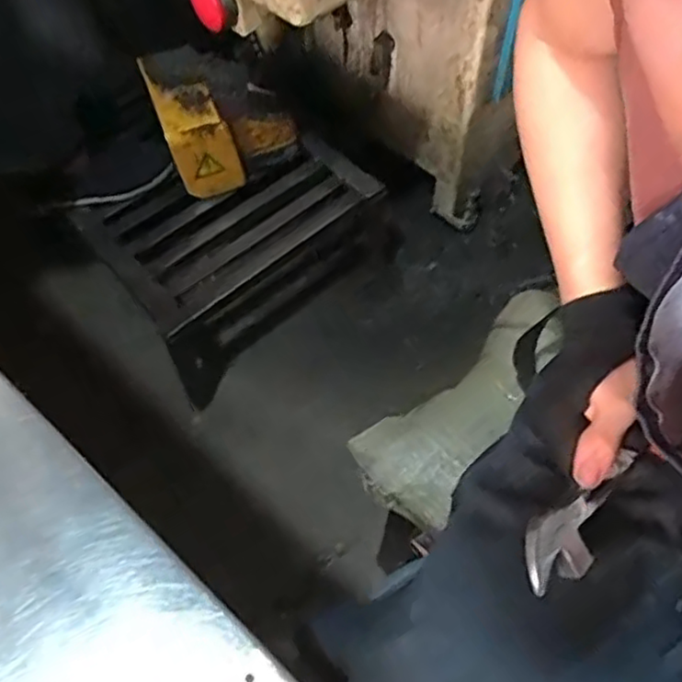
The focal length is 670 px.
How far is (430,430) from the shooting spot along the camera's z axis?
668 mm

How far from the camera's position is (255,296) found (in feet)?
4.262

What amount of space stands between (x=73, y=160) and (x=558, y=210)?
1.001 meters

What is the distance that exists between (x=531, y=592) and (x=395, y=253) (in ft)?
3.489

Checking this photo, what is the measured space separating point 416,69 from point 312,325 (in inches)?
20.41

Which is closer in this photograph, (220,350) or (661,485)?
(661,485)

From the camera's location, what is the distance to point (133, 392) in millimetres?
1228

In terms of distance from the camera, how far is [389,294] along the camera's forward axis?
4.572 ft

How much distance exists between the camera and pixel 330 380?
133.8 cm

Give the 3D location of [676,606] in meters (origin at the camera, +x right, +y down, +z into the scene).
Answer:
(0.241, 0.190, 0.483)

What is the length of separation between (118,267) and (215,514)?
0.465 m

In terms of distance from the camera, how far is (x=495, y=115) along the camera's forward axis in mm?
1257

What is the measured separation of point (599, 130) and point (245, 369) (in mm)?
940

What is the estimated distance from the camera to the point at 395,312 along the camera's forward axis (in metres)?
1.393

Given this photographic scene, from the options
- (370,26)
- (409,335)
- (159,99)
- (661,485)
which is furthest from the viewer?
(409,335)

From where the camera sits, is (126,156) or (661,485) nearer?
(661,485)

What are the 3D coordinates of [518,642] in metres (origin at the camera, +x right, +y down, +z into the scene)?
(0.100, 0.169, 0.378)

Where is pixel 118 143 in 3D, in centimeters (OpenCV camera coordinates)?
(-41.6, -36.8, 125.5)

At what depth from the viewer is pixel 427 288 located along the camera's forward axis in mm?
1407

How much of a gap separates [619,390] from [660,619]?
0.187 metres

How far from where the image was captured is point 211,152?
1.113 metres

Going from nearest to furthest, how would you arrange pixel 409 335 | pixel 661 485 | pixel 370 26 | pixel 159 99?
1. pixel 661 485
2. pixel 159 99
3. pixel 370 26
4. pixel 409 335
